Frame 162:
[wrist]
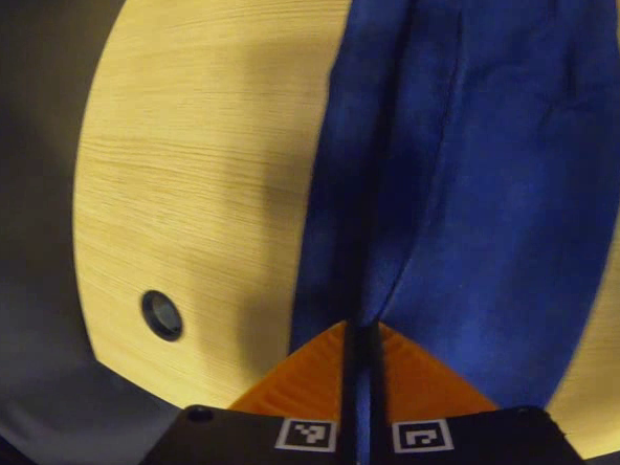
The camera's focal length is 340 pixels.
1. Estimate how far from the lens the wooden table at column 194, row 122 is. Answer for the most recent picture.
The camera is separated from the wooden table at column 194, row 122 by 24.5 cm.
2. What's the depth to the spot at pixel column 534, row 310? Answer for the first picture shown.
The picture puts the spot at pixel column 534, row 310 at a depth of 16.1 cm.
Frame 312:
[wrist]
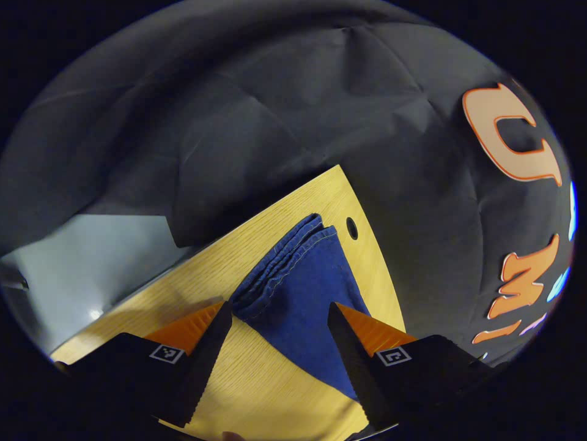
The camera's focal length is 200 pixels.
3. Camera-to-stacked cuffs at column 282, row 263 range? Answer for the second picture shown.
The camera depth at the stacked cuffs at column 282, row 263 is 22.5 cm.
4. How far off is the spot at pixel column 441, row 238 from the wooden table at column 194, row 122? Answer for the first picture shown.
Measured in 3D, the distance from the wooden table at column 194, row 122 to the spot at pixel column 441, row 238 is 20.8 cm.
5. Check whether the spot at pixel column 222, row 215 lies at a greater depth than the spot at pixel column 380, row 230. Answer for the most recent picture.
Yes.
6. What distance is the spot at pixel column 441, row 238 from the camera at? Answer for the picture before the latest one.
From the lens, the spot at pixel column 441, row 238 is about 17.1 cm away.
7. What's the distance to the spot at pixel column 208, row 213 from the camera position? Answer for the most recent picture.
The estimated depth of the spot at pixel column 208, row 213 from the camera is 66.6 cm.
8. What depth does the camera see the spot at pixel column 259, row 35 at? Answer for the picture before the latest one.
The range from the camera to the spot at pixel column 259, row 35 is 21.4 cm.
